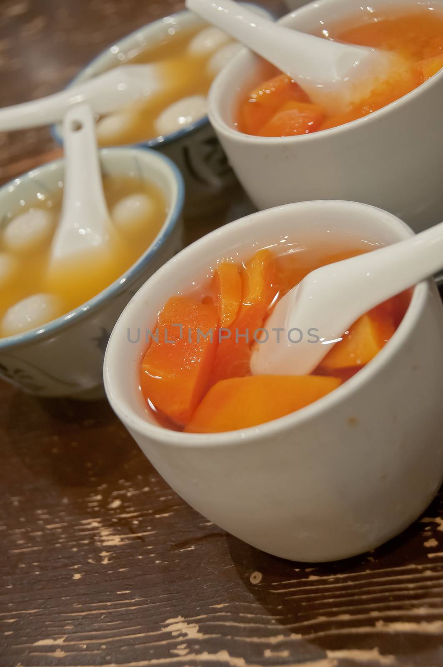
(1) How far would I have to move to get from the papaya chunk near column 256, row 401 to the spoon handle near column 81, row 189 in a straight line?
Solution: about 187 mm
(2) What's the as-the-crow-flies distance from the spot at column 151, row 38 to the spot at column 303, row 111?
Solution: about 227 mm
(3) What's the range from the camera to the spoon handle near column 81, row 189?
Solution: about 401 mm
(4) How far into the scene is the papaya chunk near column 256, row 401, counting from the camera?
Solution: about 250 mm
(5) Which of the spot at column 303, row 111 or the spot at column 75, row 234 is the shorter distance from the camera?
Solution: the spot at column 303, row 111
